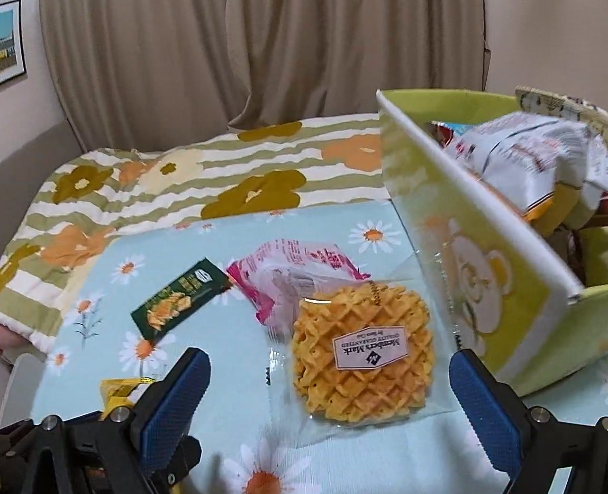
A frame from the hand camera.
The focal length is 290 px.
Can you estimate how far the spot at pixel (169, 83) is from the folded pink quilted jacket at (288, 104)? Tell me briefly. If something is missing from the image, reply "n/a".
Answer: n/a
distance camera the flowered striped quilt at (185, 179)
Answer in a sentence. If something is missing from the image, reply "n/a".
Answer: The camera is 936 mm from the flowered striped quilt at (185, 179).
The lime-green box at (484, 279) is less than 260 mm from camera, true? If something is missing from the image, reply "n/a".
Answer: Yes.
Point to a dark green cracker packet, then give the depth in millimetres. If something is missing from the image, reply "n/a".
Answer: (180, 302), 243 mm
Where in the image do you see a pink packet, and how far from the camera (in millimetres)? If something is missing from the image, reply "n/a".
Answer: (289, 274), 200 mm
